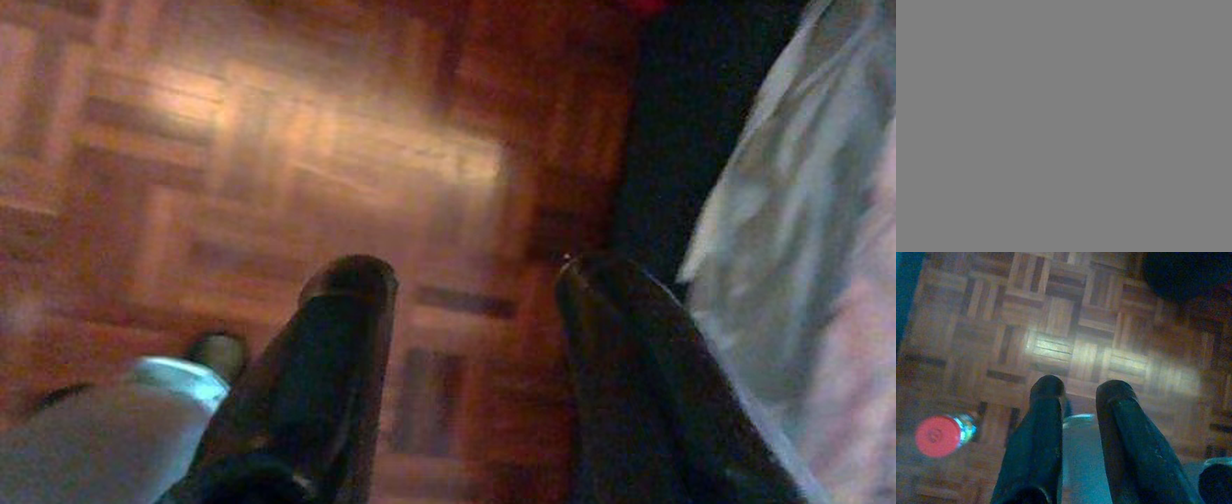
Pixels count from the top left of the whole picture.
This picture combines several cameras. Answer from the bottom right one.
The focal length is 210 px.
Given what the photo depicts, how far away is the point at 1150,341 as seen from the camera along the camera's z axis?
0.679m

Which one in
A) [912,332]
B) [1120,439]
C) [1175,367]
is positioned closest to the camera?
[1120,439]

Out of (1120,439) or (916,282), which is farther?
(916,282)

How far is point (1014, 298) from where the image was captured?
0.637m

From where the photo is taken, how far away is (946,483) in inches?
23.19

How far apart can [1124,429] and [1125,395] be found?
0.73 inches

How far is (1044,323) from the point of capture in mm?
641

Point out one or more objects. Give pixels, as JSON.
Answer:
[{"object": "red cap", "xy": [941, 434]}]

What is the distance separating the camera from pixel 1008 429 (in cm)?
62.2

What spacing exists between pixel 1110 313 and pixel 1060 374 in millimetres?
253

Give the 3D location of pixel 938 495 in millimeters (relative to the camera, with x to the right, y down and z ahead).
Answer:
(-352, 326, 589)

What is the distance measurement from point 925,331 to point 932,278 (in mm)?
160

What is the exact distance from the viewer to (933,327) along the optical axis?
1.995ft

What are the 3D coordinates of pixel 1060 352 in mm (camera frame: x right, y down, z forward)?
(-13, -80, 652)

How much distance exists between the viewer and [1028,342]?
0.638 meters

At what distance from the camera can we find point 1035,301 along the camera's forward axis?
25.28 inches

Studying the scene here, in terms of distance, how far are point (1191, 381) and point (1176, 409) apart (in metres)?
0.104

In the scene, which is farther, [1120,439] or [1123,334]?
[1123,334]
